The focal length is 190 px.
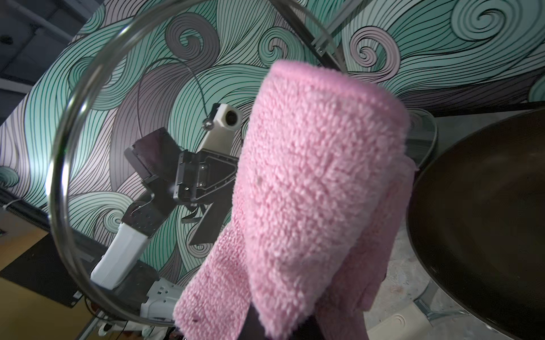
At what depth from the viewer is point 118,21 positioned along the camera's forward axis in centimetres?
59.6

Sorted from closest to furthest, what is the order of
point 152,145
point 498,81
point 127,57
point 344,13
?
point 152,145 < point 498,81 < point 344,13 < point 127,57

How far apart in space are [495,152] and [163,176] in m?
0.558

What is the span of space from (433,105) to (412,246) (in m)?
0.488

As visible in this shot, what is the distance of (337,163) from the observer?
5.4 centimetres

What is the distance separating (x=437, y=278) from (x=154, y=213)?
0.433 metres

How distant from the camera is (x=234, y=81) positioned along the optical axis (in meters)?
0.705

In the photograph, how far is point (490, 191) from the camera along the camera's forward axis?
12.65 inches

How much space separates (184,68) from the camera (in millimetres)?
663

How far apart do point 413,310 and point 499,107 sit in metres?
0.508

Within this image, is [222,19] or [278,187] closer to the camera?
[278,187]

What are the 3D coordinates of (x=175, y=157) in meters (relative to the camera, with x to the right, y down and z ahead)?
(-0.167, -0.017, 0.313)

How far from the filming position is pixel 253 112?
0.073 m

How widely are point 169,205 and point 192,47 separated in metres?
0.569

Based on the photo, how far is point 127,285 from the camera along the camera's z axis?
40.2cm

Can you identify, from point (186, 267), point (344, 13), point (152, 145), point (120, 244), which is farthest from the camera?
point (186, 267)

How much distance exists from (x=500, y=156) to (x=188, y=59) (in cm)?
83.5

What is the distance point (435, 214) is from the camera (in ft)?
1.129

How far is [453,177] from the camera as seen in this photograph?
13.98 inches

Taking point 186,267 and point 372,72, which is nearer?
point 372,72

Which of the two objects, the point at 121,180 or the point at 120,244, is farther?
the point at 121,180

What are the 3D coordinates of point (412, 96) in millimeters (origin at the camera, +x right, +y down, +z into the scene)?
(437, -217, 620)

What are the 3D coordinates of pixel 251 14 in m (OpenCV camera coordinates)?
(-0.093, -0.512, 0.681)
